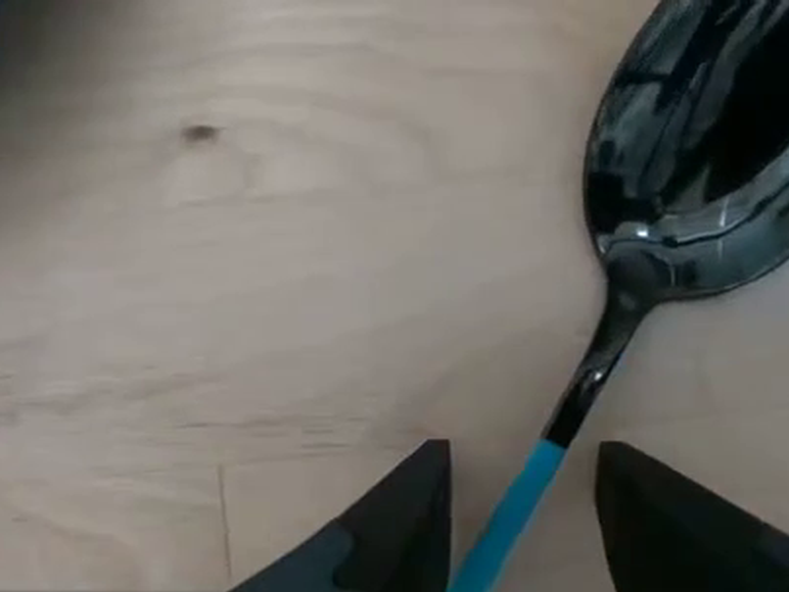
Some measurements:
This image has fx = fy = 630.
range to the spoon at pixel (752,136) from gripper tips (centimeters) = 6.5
